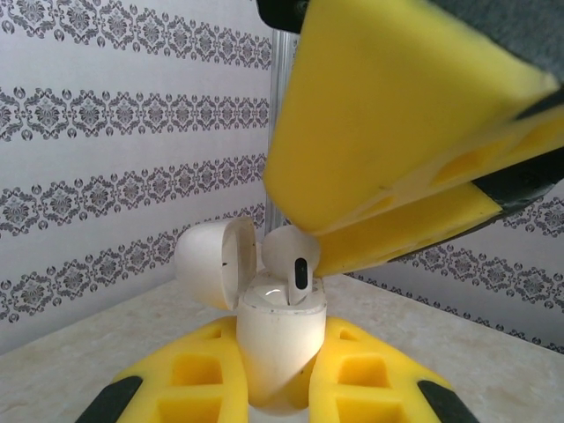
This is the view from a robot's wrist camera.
Operator: At what distance from the camera does the spot at pixel <147, 176> appear? No need to be exact.
Robot: Roughly 26 inches from the viewpoint.
Operator: Which sits closer to the camera, the spot at pixel <532, 217> or the spot at pixel <283, 52>, in this frame?
Robot: the spot at pixel <532, 217>
Operator: The spot at pixel <283, 52> to the spot at pixel <330, 256>, how far? No need to be exact.
Robot: That's roughly 33 inches.
Operator: the spot at pixel <411, 372> or the spot at pixel <330, 256> nearer to camera
Robot: The spot at pixel <411, 372> is in front.
Operator: What distance separates the spot at pixel <294, 284> from the camera? No need to be exact.
Robot: Approximately 3 inches.
Operator: the spot at pixel <104, 33> further than 10 inches from cam
Return a boolean.
Robot: True
